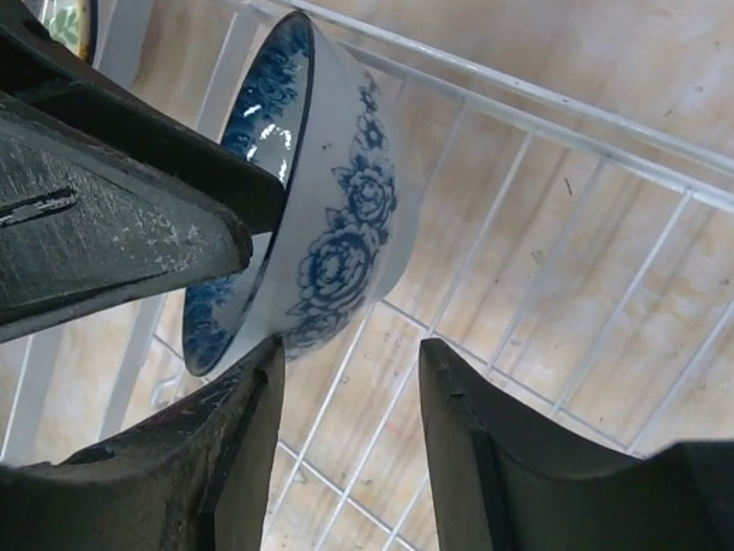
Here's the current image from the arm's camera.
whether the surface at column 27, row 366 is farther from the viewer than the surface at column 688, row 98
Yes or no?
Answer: Yes
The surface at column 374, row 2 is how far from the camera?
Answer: 259 millimeters.
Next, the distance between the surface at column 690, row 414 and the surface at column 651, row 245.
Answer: About 67 millimeters, straight-line.
